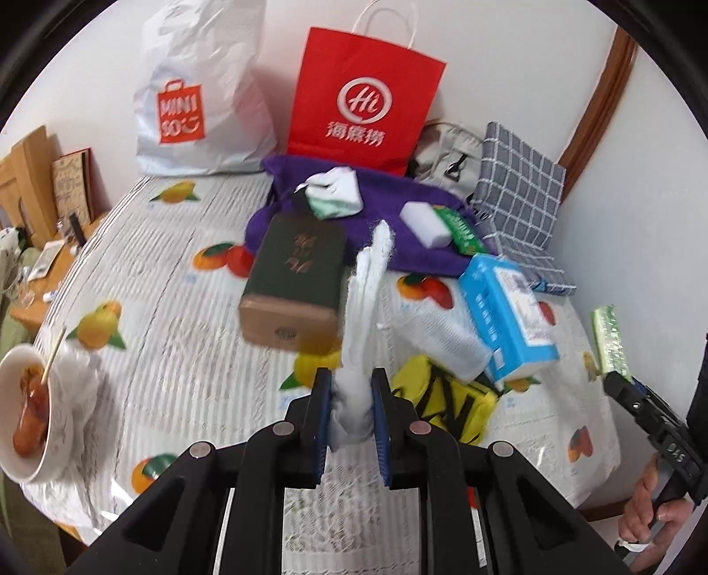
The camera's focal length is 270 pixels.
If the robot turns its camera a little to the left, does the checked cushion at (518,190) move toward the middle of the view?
No
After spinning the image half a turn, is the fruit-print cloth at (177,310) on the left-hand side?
No
